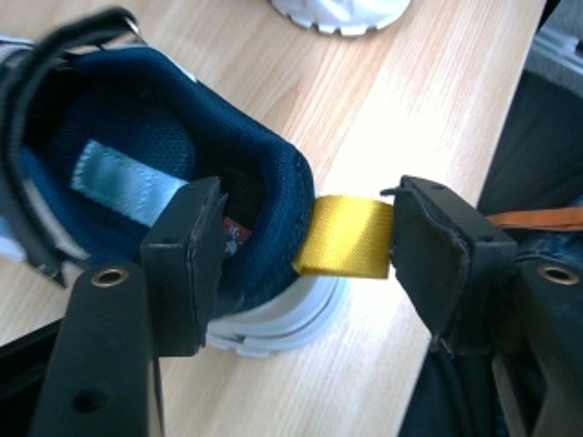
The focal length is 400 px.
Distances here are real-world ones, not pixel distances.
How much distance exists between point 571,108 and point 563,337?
360 millimetres

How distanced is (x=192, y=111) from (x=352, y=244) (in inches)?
2.79

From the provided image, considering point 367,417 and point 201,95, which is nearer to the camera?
point 201,95

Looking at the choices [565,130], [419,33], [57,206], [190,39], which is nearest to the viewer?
[57,206]

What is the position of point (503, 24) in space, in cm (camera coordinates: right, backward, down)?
(13.9, -26.0, -12.7)

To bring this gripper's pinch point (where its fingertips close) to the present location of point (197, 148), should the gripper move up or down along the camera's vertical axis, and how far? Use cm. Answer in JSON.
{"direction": "up", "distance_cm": 2.1}

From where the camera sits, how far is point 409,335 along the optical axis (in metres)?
0.200

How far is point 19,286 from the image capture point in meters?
0.181

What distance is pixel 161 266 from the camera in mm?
76

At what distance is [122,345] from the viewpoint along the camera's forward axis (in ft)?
0.186

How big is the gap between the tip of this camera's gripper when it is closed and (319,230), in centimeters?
0.9

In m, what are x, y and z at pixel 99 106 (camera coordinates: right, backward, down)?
(-0.068, -0.138, -0.040)

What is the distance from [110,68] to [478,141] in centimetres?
20.1

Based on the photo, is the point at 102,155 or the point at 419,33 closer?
the point at 102,155

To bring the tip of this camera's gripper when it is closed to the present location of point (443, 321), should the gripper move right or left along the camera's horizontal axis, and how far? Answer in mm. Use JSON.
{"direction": "right", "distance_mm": 29}

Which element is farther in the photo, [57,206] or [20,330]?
[20,330]

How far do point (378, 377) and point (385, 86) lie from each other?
0.533 feet

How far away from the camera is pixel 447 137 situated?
0.764ft

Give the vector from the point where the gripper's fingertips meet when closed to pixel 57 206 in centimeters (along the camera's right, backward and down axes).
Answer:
(-6.8, -0.1, 0.1)

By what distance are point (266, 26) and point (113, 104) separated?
131 millimetres

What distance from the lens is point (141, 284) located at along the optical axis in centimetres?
7.0

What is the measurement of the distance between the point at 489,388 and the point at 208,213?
0.264 metres

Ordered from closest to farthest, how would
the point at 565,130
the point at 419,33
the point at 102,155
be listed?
1. the point at 102,155
2. the point at 419,33
3. the point at 565,130

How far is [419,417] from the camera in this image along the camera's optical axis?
26.8 cm

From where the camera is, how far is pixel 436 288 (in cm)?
8.6

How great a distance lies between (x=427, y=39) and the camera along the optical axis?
9.79 inches

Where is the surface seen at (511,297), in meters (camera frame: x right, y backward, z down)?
(0.041, -0.074, 0.015)
